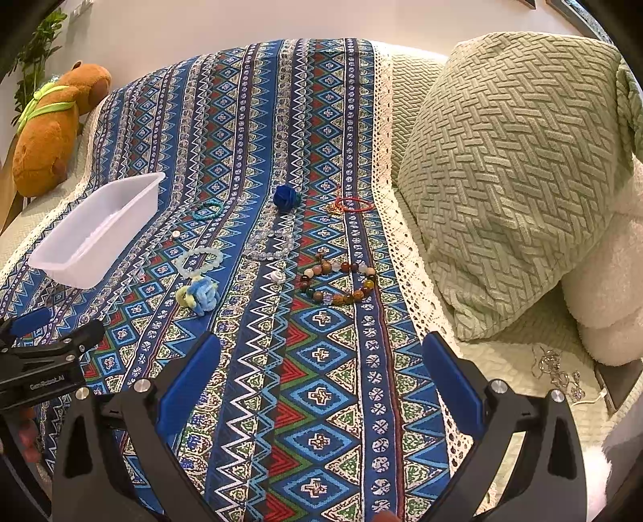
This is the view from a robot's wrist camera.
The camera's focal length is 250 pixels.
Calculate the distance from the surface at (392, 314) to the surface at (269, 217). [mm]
Approx. 232mm.
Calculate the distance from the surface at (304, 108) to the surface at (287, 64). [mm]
Approx. 109mm.
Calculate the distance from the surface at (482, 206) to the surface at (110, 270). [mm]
Approx. 469mm.
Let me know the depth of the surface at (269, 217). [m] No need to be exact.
Approx. 0.36m.
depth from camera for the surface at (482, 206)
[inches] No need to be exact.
Approx. 7in.
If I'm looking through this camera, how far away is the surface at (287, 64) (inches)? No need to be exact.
Approx. 14in.
